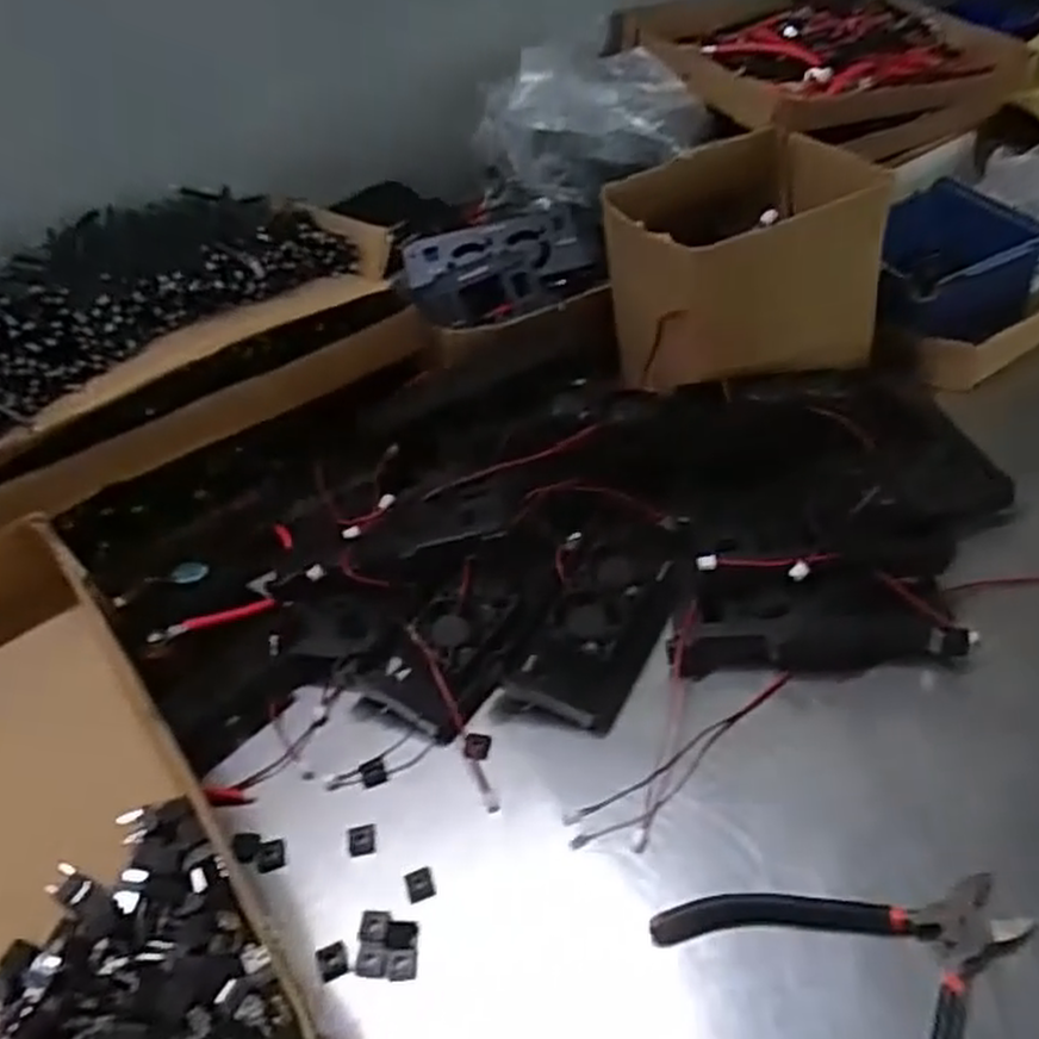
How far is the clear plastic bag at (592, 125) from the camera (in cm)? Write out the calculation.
Edge pixels: (477, 125), (711, 125)
Actual size: about 18.7 cm
Size in pixels = 711 - 477 = 234 px
Focal length: about 890 px
Depth = focal length * actual size / size in pixels = 890 * 18.7 / 234 = 71.1 cm
